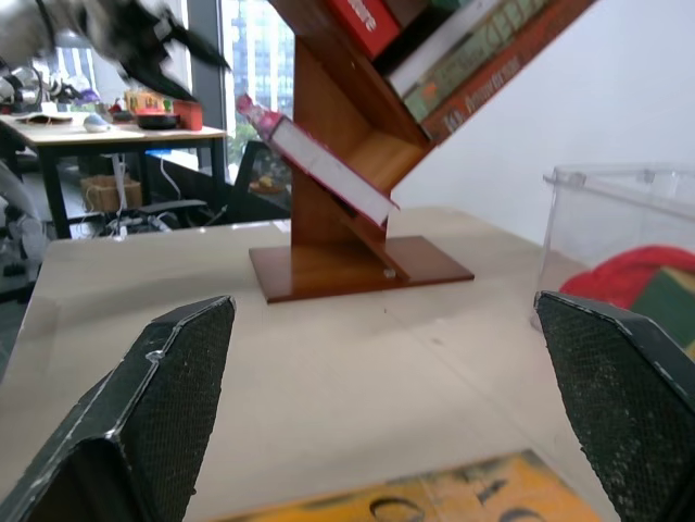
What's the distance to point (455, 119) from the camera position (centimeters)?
50 centimeters
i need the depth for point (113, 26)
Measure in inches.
17 inches
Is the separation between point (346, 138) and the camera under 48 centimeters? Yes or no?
No
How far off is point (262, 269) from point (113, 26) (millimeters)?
323 millimeters
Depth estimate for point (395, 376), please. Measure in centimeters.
40 centimeters
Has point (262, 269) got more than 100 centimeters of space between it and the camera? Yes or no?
No
